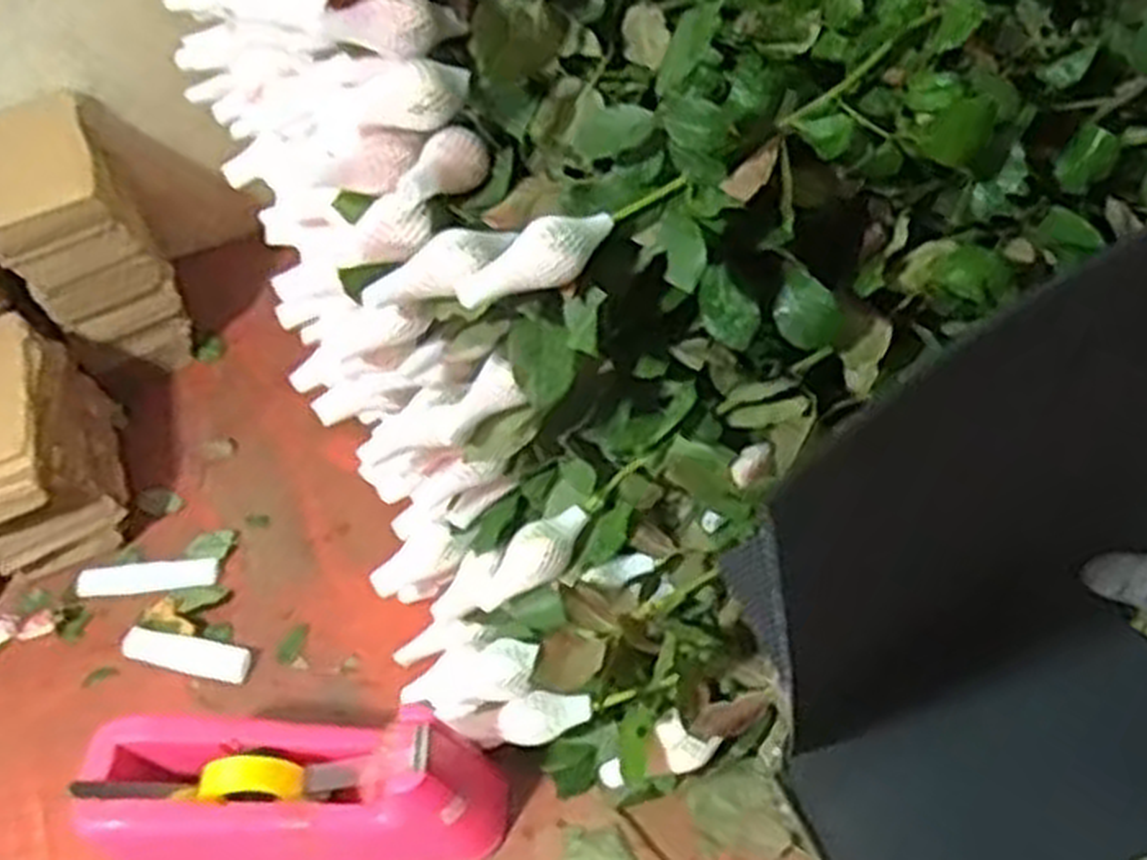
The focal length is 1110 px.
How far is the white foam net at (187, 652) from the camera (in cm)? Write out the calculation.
Edges: (121, 641), (250, 668)
True size: about 8.7 cm
Size in pixels = sqrt((250 - 121)^2 + (668 - 641)^2) = 132 px
Depth = focal length * true size / size in pixels = 1110 * 8.7 / 132 = 73.2 cm
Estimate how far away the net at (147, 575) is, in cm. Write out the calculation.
Edges: (75, 585), (219, 570)
True size: about 10.0 cm
Size in pixels = sqrt((219 - 75)^2 + (585 - 570)^2) = 145 px
Depth = focal length * true size / size in pixels = 1110 * 10.0 / 145 = 76.6 cm
